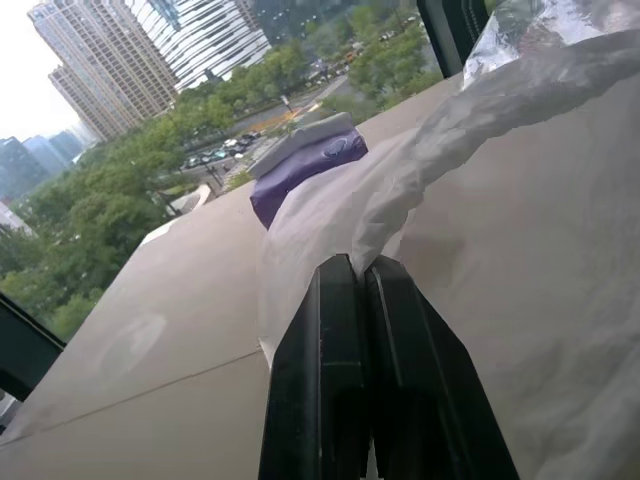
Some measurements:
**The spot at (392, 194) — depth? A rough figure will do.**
about 90 mm

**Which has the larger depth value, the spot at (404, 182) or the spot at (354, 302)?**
the spot at (404, 182)

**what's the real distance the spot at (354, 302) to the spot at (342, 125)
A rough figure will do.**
about 316 mm

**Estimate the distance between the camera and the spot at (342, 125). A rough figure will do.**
about 364 mm

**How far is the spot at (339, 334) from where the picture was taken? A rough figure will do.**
about 64 mm

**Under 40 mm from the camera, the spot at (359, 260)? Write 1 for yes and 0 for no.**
0

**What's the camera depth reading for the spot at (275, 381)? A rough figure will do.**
about 63 mm

